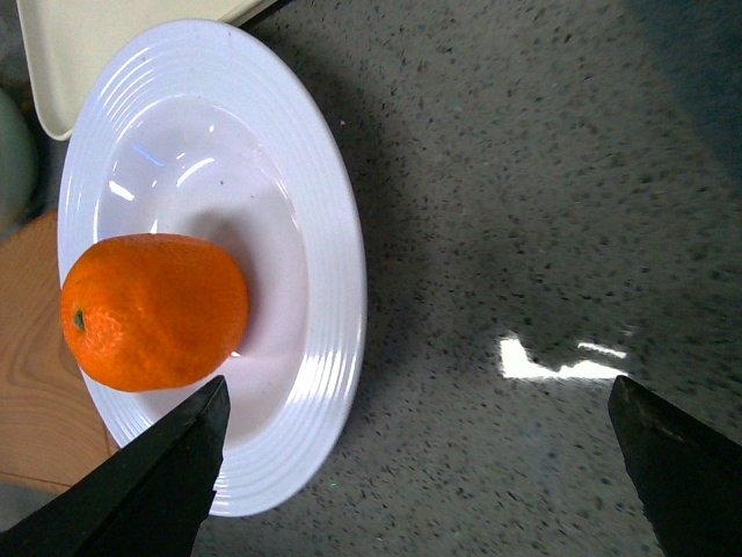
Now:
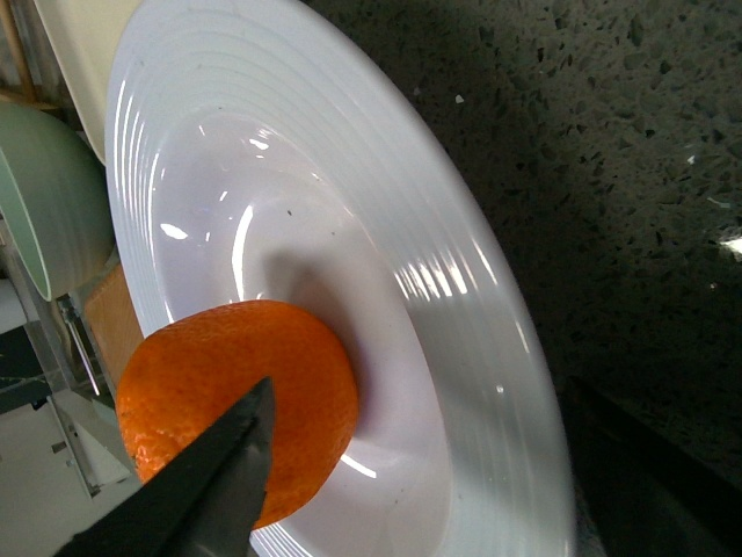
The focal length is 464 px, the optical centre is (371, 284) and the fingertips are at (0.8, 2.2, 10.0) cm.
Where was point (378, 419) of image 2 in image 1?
[261, 330]
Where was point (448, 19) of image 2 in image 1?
[342, 81]
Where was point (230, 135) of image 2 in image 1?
[199, 117]
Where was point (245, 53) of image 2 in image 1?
[231, 69]
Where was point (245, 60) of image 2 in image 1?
[231, 72]
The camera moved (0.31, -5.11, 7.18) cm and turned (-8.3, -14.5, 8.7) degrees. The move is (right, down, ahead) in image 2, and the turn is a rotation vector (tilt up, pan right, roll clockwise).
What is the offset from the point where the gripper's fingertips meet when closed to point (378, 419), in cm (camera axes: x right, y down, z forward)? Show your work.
In image 1: (261, 330)
Lens distortion: small
Without the rotation = (261, 330) rotated by (8.3, 14.5, -8.7) degrees = (383, 269)
Shift in y = 269 − 419 = -150 px
Pixels from centre = 269 − 284 = -15 px
Depth = (focal length × move down − pixels from centre × move ahead) / shift = (464 × (-5.11) − (-15) × 7.18) / (-150) = (-2371.04 − (-107.7)) / (-150) = -2263.34 / (-150) = 15.1 cm
Right of the camera = (x − centre x) × depth / focal length = (378 − 371) × 15.1 / 464 = 0.2 cm
Down from the camera = (y − centre y) × depth / focal length = (419 − 284) × 15.1 / 464 = 4.4 cm
From the fingertips = (right, down, depth) − fingertips = (0.2, 4.4, 15.1) − (0.8, 2.2, 10.0) = (-0.6, 2.2, 5.1) cm
Would closing now pinch that exact spot? no
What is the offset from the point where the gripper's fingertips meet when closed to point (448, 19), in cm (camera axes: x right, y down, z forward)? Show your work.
In image 1: (342, 81)
Lens distortion: small
Without the rotation = (342, 81) rotated by (8.3, 14.5, -8.7) degrees = (424, -9)
Shift in y = -9 − 19 = -28 px
Pixels from centre = -9 − 284 = -293 px
Depth = (focal length × move down − pixels from centre × move ahead) / shift = (464 × (-5.11) − (-293) × 7.18) / (-28) = (-2371.04 − (-2103.74)) / (-28) = -267.3 / (-28) = 9.5 cm
Right of the camera = (x − centre x) × depth / focal length = (448 − 371) × 9.5 / 464 = 1.6 cm
Down from the camera = (y − centre y) × depth / focal length = (19 − 284) × 9.5 / 464 = -5.4 cm
From the fingertips = (right, down, depth) − fingertips = (1.6, -5.4, 9.5) − (0.8, 2.2, 10.0) = (0.8, -7.6, -0.5) cm
Would closing now pinch that exact spot? no
